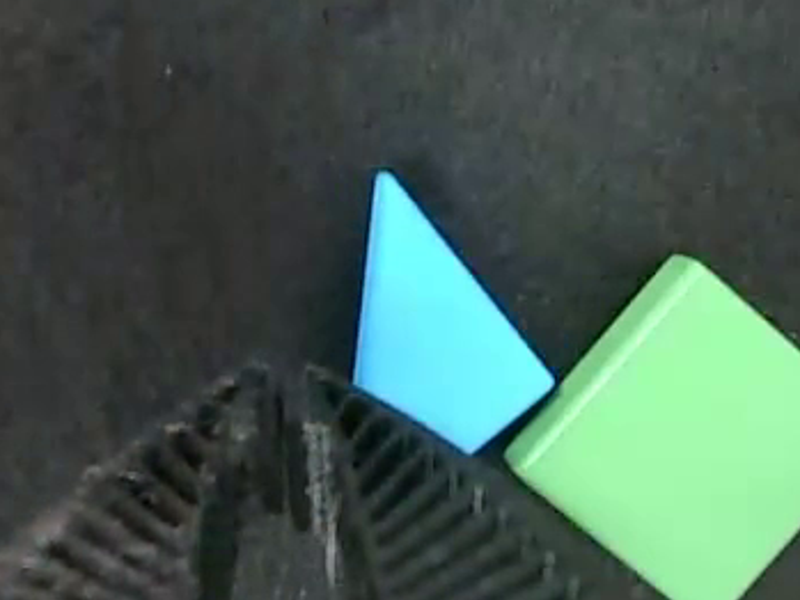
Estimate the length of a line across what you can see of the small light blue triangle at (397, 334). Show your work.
True size ~ 1.9 cm
Edges: (353, 369), (472, 276)
Size in the image = sqrt((472 - 353)**2 + (369 - 276)**2) = 151 px
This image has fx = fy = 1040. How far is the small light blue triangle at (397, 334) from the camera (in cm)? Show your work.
Distance = focal length * true size / size in the image = 1040 * 1.9 / 151 = 13.1 cm
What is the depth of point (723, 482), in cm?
13.6
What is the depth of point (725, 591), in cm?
13.8
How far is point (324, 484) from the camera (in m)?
0.116
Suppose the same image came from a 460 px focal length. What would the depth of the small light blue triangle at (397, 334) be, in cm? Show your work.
Distance = focal length * true size / size in the image = 460 * 1.9 / 151 = 5.8 cm
